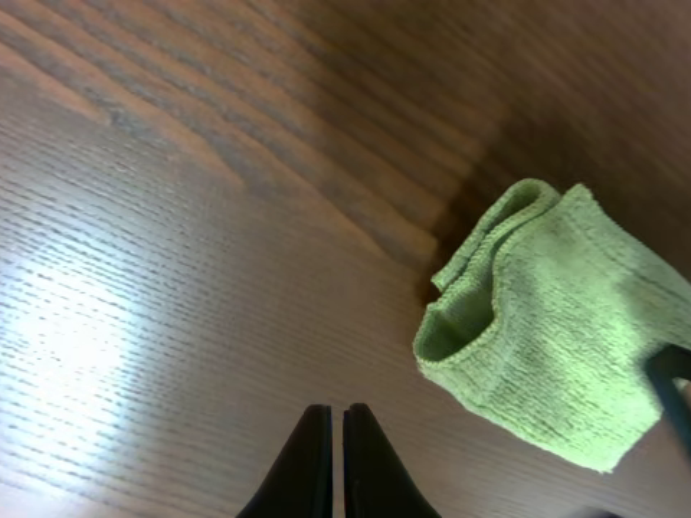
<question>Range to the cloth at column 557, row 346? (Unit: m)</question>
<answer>0.22 m.</answer>
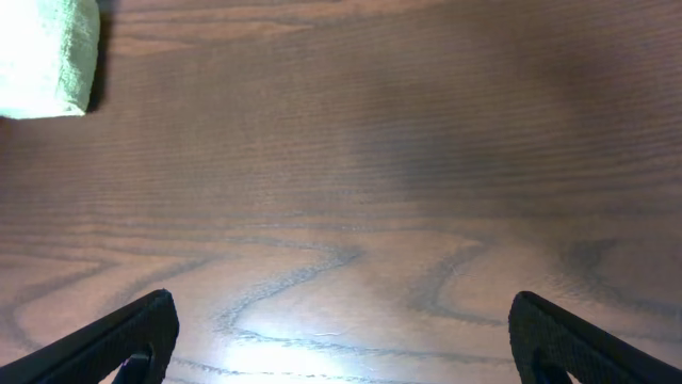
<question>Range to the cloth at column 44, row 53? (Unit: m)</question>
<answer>0.27 m.</answer>
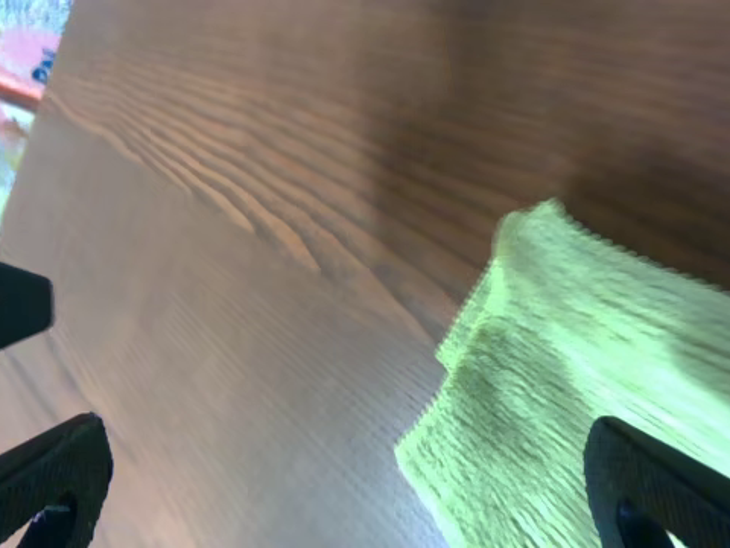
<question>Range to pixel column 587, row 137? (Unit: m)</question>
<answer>0.19 m.</answer>
